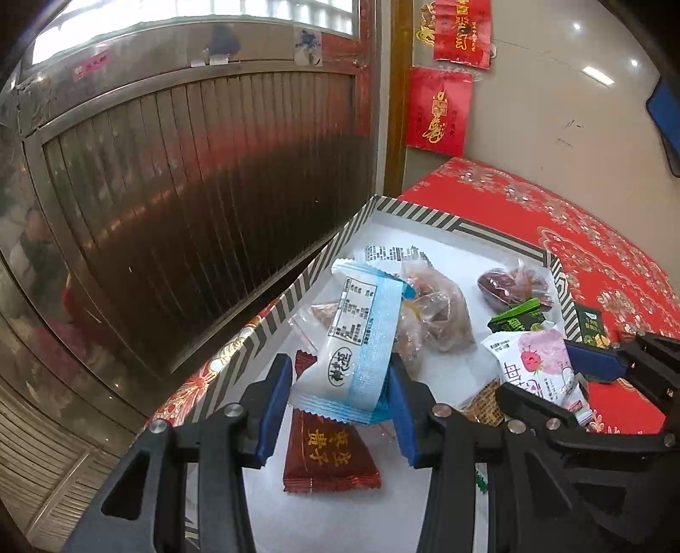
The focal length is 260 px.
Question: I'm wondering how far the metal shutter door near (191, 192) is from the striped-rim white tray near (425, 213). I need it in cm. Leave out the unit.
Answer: 30.3

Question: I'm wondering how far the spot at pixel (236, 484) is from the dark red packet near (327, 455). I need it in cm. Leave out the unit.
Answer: 7.0

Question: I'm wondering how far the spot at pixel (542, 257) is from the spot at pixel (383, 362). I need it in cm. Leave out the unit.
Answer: 23.9

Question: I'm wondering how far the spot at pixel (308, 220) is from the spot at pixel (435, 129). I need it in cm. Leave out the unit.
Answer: 44.5

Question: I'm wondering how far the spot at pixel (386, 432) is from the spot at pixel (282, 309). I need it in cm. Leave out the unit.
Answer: 10.1

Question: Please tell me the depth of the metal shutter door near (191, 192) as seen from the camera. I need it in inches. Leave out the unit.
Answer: 11.9

